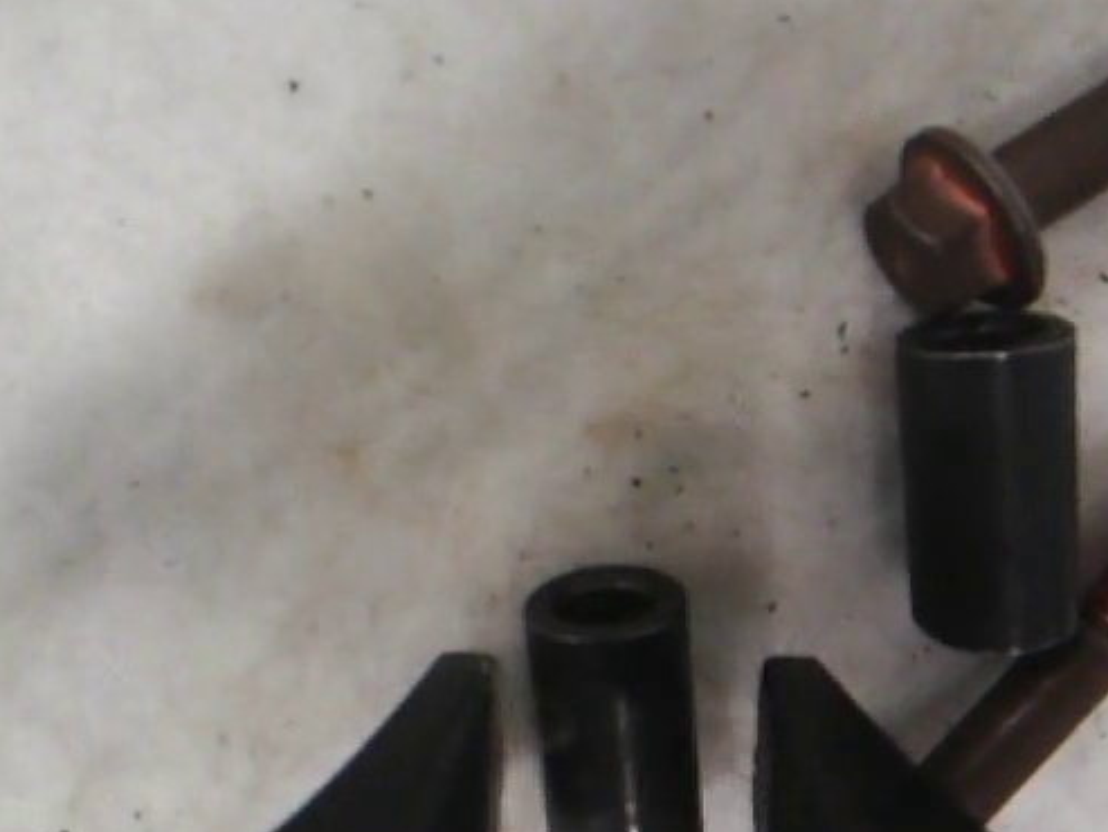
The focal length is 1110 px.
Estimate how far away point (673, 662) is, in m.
0.115
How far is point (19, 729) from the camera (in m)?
0.121
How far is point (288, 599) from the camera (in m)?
0.121
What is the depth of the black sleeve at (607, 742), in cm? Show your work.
Physical size ~ 1.6 cm
Opposite edges: (541, 747), (693, 737)
Size in the image = sqrt((693 - 541)**2 + (747 - 737)**2) = 152 px
Depth = focal length * physical size / size in the image = 1110 * 1.6 / 152 = 11.7 cm
